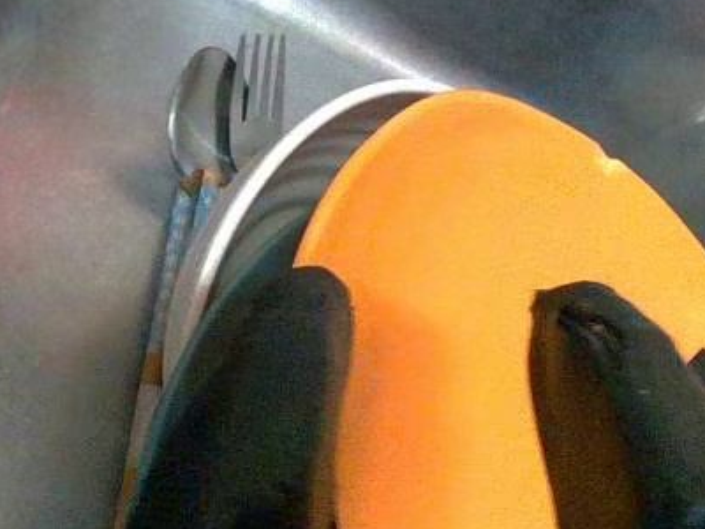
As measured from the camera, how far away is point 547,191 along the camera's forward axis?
0.213m

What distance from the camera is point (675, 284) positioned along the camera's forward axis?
9.75 inches

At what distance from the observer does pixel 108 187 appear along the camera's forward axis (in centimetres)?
23.2

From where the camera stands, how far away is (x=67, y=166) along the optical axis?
229mm

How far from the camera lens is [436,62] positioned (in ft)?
1.058

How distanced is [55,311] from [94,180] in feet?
0.151

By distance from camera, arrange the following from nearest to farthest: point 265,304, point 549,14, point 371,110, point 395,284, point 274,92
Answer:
point 265,304 → point 395,284 → point 371,110 → point 274,92 → point 549,14

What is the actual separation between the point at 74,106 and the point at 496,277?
0.149m

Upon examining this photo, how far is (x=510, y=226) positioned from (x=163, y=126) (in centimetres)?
12.7

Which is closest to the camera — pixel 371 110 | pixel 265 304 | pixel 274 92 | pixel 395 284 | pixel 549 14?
pixel 265 304

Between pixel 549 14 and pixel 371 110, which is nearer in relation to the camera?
pixel 371 110

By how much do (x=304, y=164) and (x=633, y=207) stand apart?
0.380 feet

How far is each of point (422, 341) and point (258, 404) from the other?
0.100 m

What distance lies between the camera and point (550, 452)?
9.1 centimetres

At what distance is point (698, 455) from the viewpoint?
65 mm

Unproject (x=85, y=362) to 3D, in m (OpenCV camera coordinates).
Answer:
(-0.075, 0.028, 0.206)

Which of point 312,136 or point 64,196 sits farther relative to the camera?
point 64,196

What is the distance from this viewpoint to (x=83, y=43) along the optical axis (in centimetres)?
24.8

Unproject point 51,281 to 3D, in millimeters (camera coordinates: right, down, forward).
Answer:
(-88, 5, 212)

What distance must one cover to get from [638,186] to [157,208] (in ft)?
0.523

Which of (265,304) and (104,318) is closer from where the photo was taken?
(265,304)

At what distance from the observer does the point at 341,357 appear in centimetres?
8.5

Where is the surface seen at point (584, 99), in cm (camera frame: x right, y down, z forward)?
(11.0, -7.8, 33.2)
